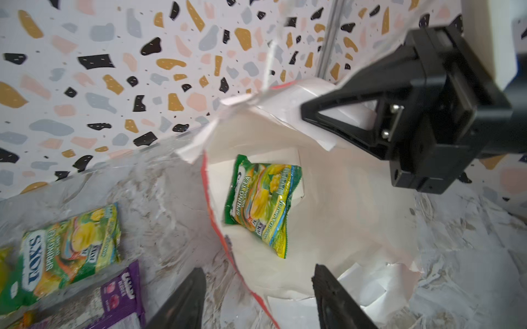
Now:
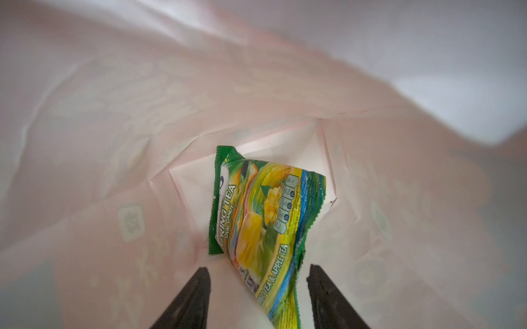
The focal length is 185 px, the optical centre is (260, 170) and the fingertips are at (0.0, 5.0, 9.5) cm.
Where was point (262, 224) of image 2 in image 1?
[269, 193]
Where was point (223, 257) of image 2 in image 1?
[235, 225]
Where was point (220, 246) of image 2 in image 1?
[234, 216]
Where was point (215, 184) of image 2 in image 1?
[233, 178]
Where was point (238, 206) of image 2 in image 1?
[253, 187]
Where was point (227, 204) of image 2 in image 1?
[244, 187]
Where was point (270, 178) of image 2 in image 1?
[274, 170]
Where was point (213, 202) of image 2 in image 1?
[230, 189]
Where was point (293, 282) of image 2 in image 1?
[285, 219]
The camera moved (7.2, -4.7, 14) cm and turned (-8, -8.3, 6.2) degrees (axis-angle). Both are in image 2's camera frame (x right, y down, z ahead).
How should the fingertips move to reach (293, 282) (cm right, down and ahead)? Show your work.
Match in image 1: (285, 219)
Lens distortion: small
With the camera's turn undone = (285, 219) rotated by (8, 8.3, -6.2) degrees = (316, 189)
Parallax in y = 189 - 282 = -93 px
Pixels from centre = 189 - 170 = 19 px
Depth = (focal length * move down - pixels from centre * move ahead) / parallax = (185 * (-4.7) - 19 * 14) / (-93) = (-869.5 - 266) / (-93) = -1135.5 / (-93) = 12.2 cm
Right of the camera ~ 2.2 cm
Down from the camera ~ 6.8 cm
From the fingertips = (right, down, depth) - fingertips = (2.2, 6.8, 12.2) - (0.0, 5.0, 9.5) = (2.2, 1.8, 2.7) cm
Would closing now pinch that exact spot? no
